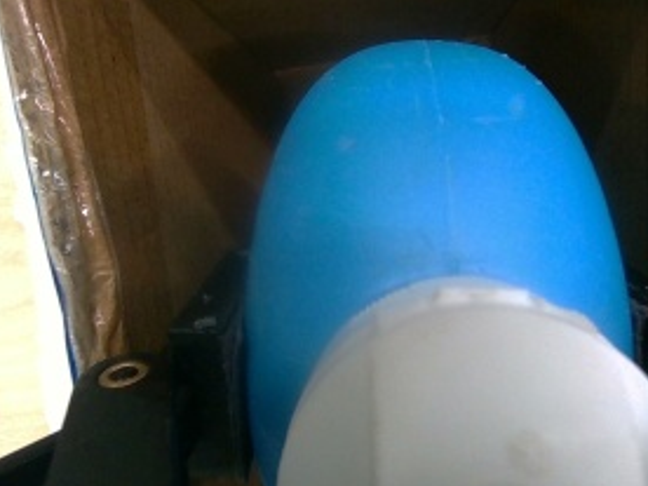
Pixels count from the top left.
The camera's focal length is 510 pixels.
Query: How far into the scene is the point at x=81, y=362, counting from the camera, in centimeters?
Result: 6.9
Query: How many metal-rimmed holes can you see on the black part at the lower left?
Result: There is one metal-rimmed hole on it.
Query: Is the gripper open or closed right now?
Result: Open, with its jaws apart.
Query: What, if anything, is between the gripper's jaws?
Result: A smooth blue bottle with a white cap is between the jaws.
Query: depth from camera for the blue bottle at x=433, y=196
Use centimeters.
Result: 6.3
